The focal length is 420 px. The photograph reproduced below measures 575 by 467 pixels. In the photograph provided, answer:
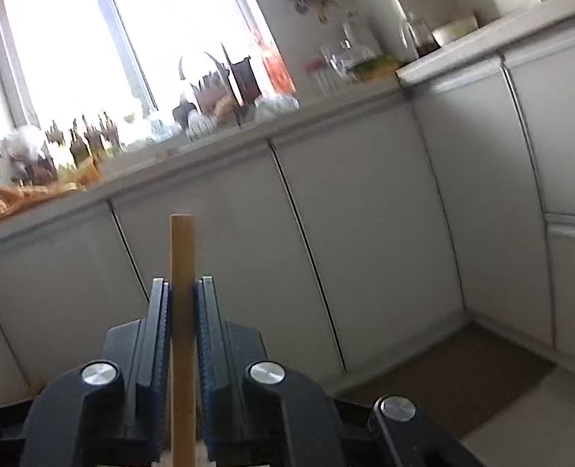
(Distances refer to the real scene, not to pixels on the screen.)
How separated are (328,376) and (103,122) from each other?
1.181m

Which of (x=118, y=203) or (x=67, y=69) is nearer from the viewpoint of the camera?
(x=118, y=203)

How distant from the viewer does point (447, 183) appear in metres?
1.049

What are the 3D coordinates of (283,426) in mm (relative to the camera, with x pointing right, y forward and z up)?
(1, 69, -34)

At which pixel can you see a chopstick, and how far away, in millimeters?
(181, 255), 122 millimeters

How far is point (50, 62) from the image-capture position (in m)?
1.403

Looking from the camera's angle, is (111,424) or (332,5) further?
(332,5)

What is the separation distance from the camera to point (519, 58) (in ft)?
2.082

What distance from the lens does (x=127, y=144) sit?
144.5cm

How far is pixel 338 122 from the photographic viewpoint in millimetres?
1008

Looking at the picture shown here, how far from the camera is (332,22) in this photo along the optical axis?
59.34 inches

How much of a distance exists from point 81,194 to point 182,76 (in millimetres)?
829

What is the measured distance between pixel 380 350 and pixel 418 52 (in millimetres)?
917

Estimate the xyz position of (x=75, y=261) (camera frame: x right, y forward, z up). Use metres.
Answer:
(-0.486, 0.889, -0.073)

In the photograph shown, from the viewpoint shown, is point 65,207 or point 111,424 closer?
point 111,424

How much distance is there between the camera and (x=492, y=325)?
1075 millimetres

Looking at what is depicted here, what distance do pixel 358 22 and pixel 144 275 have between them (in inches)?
46.57

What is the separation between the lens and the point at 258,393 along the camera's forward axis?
0.254 feet
